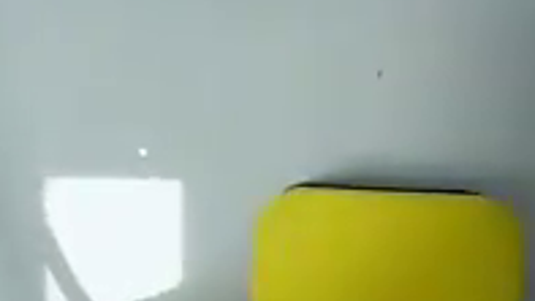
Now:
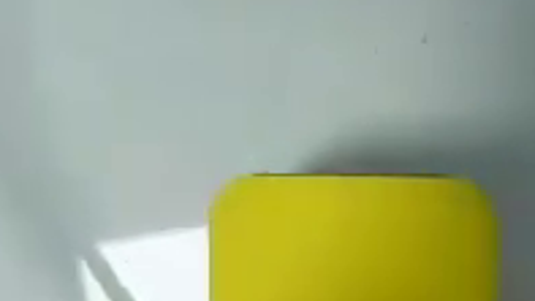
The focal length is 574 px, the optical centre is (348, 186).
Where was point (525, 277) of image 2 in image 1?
out of view
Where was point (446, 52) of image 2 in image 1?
[404, 92]
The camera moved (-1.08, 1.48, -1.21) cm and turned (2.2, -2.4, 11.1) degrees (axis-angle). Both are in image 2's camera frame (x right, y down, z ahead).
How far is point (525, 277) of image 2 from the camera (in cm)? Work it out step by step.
Match in image 1: out of view, so can't triangulate
Depth by eye: about 13.9 cm
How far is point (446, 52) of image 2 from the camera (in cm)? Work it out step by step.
Match in image 1: (404, 92)
Lens distortion: small
Corrected for the turn = (404, 92) rotated by (-2.2, 2.4, -11.1) degrees = (411, 103)
Disparity in y = 103 - 52 = 51 px
Pixels from centre = 103 - 186 = -83 px
Depth = (focal length * move down - pixels from centre * move ahead) / disparity = (574 * 1.48 - (-83) * (-1.21)) / 51 = (849.52 - 100.43) / 51 = 749.09 / 51 = 14.7 cm
